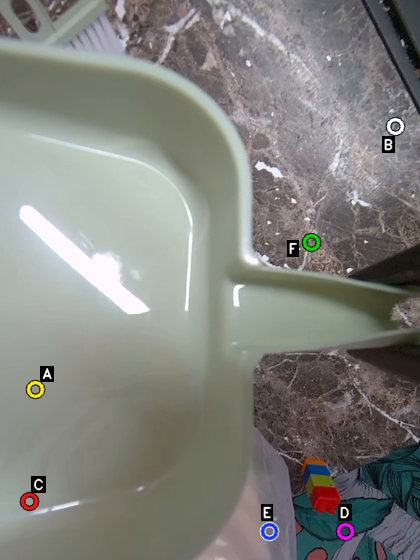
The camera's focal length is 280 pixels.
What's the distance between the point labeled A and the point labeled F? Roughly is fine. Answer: The distance is about 13 inches.
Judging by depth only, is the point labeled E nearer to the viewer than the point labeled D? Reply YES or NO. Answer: YES
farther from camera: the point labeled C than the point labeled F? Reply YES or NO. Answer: NO
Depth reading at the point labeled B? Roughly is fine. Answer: I'd say 12 inches.
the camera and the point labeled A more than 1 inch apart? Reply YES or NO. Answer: YES
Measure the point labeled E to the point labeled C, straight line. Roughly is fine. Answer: Looks like 6 inches.
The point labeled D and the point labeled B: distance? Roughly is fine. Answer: Around 24 inches.
